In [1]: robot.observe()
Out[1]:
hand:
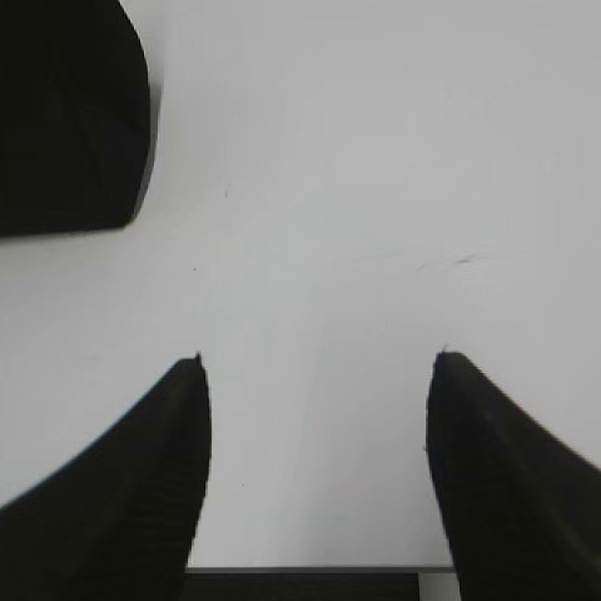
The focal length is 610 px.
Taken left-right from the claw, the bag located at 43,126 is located 5.9 in to the left.
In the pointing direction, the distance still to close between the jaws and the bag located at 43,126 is 10.0 in.
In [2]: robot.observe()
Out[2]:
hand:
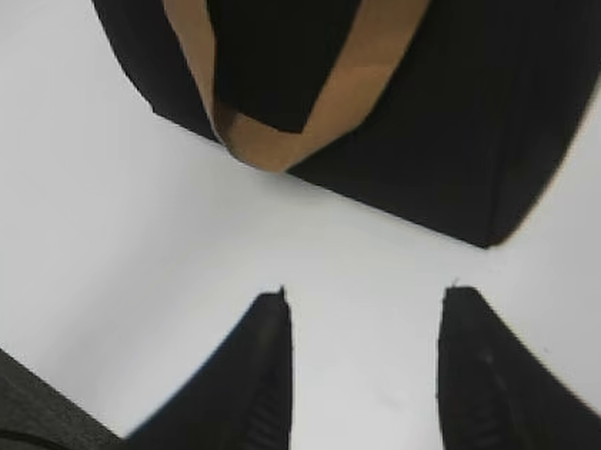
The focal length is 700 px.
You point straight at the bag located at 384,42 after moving 0.5 in to the right and 0.5 in up.
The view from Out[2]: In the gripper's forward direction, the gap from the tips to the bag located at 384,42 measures 7.8 in.
